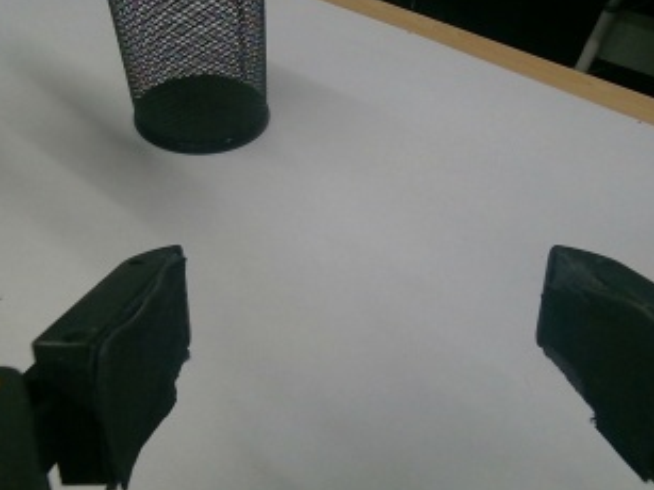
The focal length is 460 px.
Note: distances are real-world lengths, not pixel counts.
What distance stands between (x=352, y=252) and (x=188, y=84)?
0.123m

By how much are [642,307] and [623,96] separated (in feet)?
1.380

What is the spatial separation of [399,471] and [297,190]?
14.8cm

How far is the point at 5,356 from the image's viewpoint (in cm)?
17.4

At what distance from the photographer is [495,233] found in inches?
9.53

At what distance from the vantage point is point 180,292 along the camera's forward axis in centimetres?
8.8

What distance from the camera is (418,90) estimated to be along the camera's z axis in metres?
0.340

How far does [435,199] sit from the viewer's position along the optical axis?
0.257m

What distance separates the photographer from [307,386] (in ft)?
0.576

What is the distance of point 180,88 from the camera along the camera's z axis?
0.241 meters

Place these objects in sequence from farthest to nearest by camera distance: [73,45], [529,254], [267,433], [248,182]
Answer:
[73,45], [248,182], [529,254], [267,433]

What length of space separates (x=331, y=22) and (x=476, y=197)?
245 millimetres

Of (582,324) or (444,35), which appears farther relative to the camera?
(444,35)

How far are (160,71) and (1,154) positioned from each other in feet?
0.346

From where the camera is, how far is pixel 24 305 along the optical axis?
0.190 m

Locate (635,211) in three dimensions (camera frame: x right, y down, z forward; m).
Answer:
(0.177, -0.019, 0.264)

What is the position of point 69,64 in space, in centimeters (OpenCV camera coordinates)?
(-18.4, -12.9, 32.7)

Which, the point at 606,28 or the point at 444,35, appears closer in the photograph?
the point at 444,35

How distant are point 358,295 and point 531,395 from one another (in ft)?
0.261

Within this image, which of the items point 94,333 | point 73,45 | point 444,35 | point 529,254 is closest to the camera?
point 94,333

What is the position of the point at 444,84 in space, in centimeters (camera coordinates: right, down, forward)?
(8.9, -12.2, 35.0)

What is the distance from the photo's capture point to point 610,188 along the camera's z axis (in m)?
0.278

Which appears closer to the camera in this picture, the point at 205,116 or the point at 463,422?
the point at 463,422
